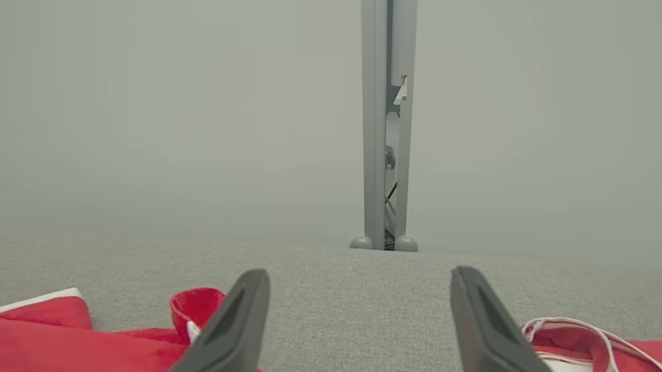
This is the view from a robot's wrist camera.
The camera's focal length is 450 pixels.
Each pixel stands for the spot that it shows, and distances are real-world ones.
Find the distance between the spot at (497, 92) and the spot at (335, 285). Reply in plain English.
Around 42.9 cm, point to point.

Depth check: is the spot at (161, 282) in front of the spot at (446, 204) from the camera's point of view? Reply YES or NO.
YES

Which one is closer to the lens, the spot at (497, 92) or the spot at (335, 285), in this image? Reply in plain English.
The spot at (335, 285), it seems.

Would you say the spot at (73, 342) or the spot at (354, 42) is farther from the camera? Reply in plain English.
The spot at (354, 42) is further away.

